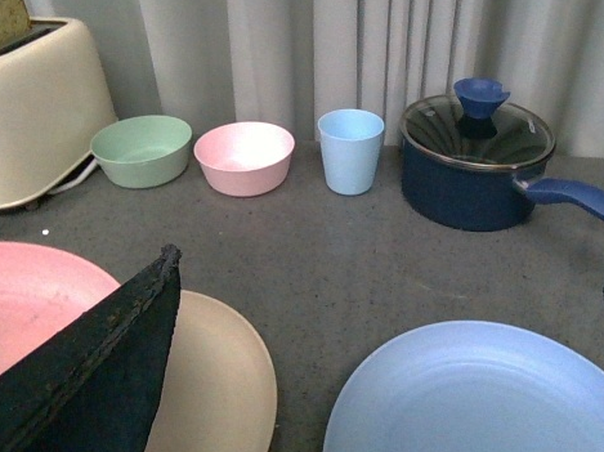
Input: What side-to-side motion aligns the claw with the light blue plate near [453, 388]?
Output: 7.0 cm right
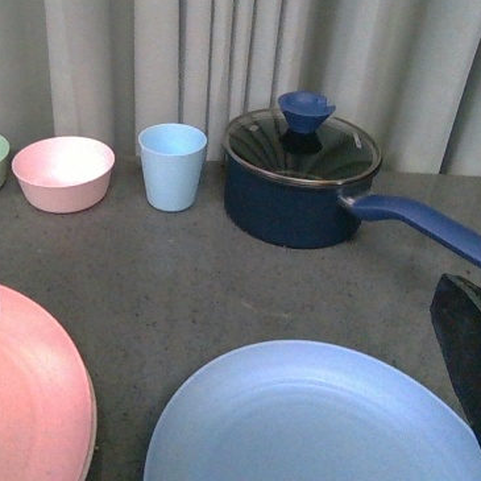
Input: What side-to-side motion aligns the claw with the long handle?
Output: 23.7 cm right
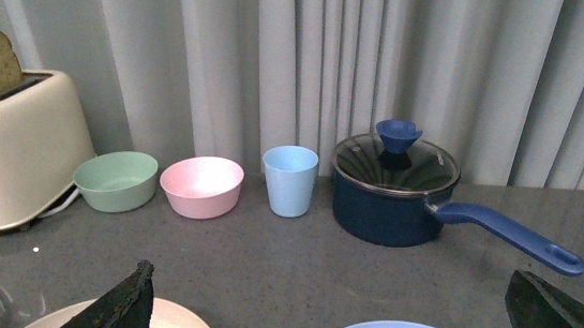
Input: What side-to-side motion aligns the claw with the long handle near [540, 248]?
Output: 23.5 cm right
